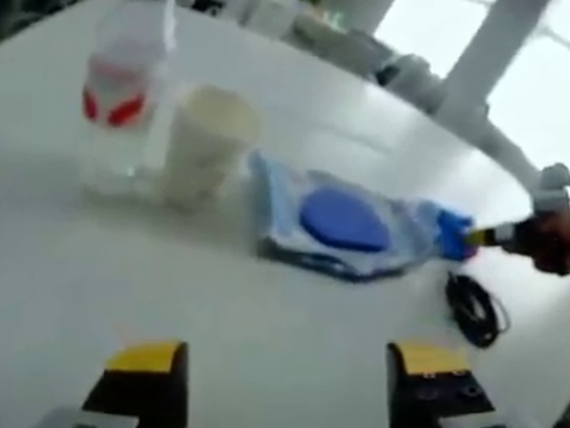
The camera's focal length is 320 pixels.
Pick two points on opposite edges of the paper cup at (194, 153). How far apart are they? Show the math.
Physical size: about 10.0 cm
Opposite edges: (163, 197), (238, 95)
Size in pixels = sqrt((238 - 163)^2 + (197 - 95)^2) = 127 px
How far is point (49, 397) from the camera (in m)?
0.106
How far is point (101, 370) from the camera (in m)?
0.132
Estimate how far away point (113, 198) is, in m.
0.215
